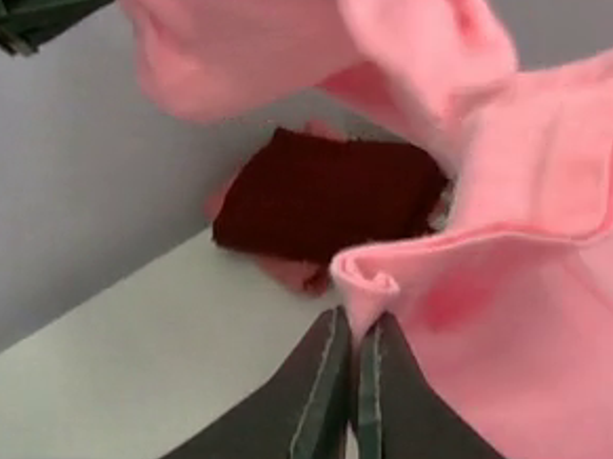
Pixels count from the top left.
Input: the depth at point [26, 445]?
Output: about 86.4cm
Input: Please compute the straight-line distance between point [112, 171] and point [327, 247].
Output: about 29.9cm
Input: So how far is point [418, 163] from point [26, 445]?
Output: about 51.6cm
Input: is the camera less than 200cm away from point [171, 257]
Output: yes
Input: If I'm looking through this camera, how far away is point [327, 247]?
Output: about 92.9cm
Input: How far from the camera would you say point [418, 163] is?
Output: about 95.7cm
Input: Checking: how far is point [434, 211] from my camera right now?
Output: about 95.1cm
